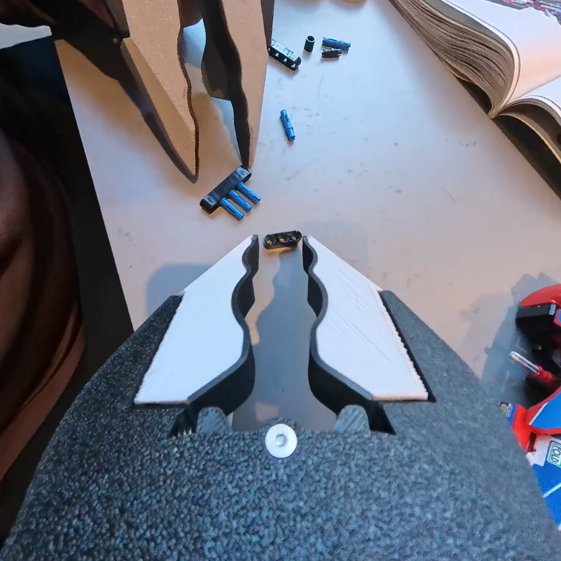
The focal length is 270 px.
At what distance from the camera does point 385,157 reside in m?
0.201

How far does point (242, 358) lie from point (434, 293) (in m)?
0.153

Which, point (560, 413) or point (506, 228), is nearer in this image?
point (560, 413)

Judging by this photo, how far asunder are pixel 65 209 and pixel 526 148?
40.2cm

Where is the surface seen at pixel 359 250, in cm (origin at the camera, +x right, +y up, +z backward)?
(5.3, 2.1, -17.8)

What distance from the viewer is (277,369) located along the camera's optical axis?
152 millimetres

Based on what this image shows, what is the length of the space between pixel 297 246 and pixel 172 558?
0.481 feet

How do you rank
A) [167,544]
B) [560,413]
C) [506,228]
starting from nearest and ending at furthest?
[167,544] < [560,413] < [506,228]

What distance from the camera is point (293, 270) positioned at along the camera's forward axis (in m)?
0.167

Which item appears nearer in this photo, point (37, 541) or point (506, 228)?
point (37, 541)

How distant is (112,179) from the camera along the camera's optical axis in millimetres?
164

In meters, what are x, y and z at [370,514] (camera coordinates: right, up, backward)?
(0.014, -0.037, -0.045)

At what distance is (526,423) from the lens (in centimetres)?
13.7

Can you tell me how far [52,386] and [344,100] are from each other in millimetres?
314

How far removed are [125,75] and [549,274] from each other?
1.099 feet

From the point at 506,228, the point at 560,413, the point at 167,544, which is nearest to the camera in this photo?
the point at 167,544

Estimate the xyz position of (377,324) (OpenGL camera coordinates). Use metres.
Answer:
(0.030, -0.013, -0.084)

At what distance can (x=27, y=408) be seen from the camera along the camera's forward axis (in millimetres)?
202

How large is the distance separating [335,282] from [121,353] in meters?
0.072

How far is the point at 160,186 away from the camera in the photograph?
0.549ft

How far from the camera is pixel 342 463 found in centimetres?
5.0

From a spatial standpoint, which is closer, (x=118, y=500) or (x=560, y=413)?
(x=118, y=500)

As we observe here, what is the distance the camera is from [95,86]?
178mm
